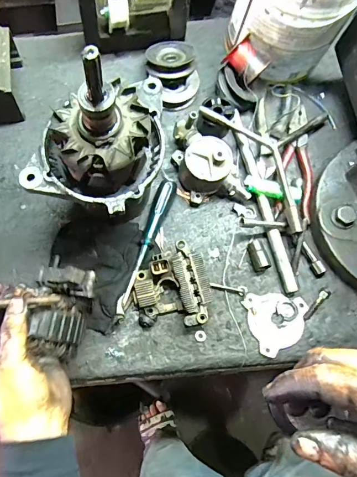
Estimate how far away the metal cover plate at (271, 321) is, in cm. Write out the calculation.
Edges: (243, 306), (308, 306)
True span ~ 8.7 cm
Span in pixels = 308 - 243 = 65 px
Focal length ~ 370 px
Depth = focal length * true span / span in pixels = 370 * 8.7 / 65 = 49.5 cm
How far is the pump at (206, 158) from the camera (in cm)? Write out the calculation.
Edges: (196, 111), (235, 199)
True span ~ 13.8 cm
Span in pixels = sqrt((235 - 196)**2 + (199 - 111)**2) = 96 px
Depth = focal length * true span / span in pixels = 370 * 13.8 / 96 = 53.2 cm
